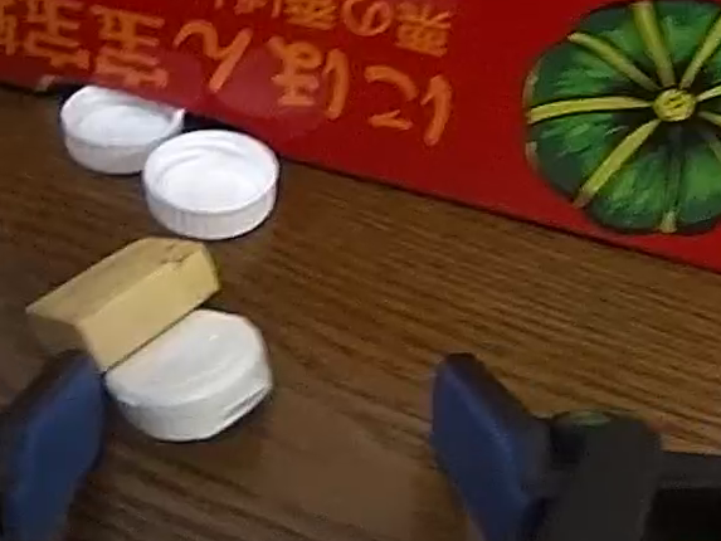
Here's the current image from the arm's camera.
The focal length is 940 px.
The white cap at [208, 184] has a width of 1.2 inches.
Comparing the red box at [642, 103] with the white lid at [111, 132], the object at greater depth is the white lid.
